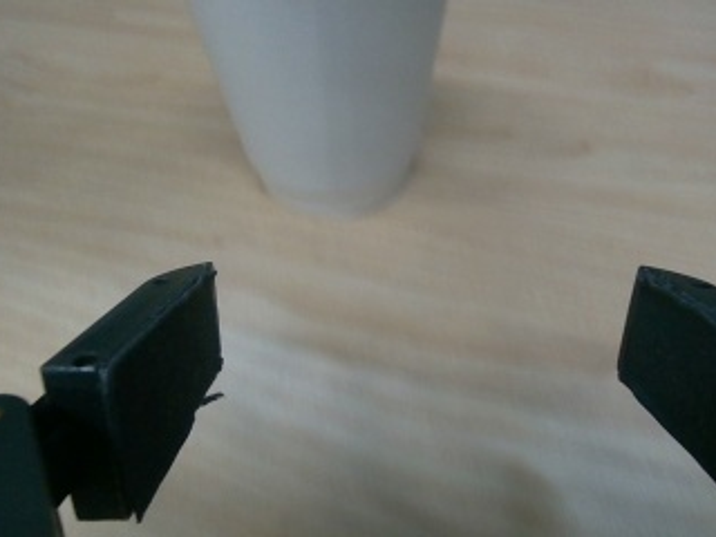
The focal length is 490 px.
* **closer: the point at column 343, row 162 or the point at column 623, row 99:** The point at column 343, row 162
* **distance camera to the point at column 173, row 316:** 0.077 m
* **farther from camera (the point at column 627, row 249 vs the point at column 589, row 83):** The point at column 589, row 83
